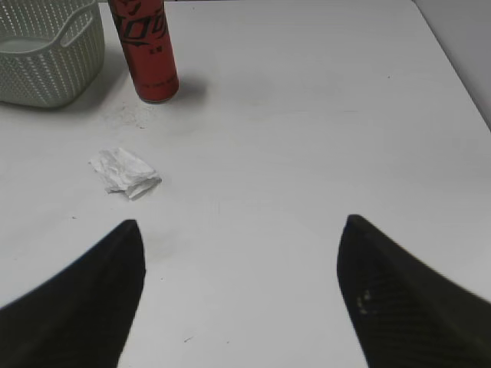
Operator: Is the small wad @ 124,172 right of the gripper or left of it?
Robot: left
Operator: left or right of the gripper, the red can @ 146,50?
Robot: left
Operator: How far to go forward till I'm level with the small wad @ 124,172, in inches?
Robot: ~9.8 in
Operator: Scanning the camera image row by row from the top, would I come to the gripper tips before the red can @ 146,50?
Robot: no
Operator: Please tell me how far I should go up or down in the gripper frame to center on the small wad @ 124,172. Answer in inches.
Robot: down 3.4 in
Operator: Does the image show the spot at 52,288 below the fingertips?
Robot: yes
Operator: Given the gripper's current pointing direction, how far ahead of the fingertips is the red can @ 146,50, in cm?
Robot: ~32.2 cm
